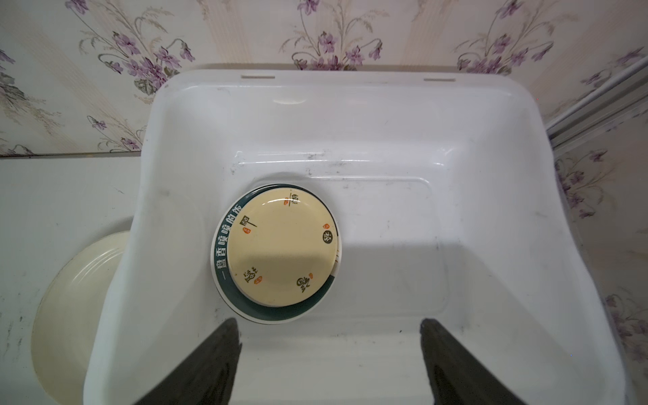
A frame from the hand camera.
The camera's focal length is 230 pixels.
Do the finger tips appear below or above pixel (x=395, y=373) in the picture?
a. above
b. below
a.

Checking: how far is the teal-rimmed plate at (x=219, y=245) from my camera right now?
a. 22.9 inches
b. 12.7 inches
b.

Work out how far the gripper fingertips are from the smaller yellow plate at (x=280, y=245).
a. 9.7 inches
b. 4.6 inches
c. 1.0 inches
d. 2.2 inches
a.

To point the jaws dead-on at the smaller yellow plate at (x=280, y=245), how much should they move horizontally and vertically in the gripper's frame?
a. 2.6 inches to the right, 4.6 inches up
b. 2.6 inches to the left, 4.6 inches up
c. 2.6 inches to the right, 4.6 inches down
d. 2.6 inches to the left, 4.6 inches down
d.

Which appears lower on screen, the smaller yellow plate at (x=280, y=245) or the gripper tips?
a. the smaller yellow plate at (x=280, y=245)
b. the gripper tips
b.

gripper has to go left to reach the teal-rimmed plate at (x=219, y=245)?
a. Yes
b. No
a.

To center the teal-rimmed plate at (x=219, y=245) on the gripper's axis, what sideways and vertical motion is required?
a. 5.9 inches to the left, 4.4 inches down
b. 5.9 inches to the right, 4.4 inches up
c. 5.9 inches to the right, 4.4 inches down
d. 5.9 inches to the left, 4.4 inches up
a.

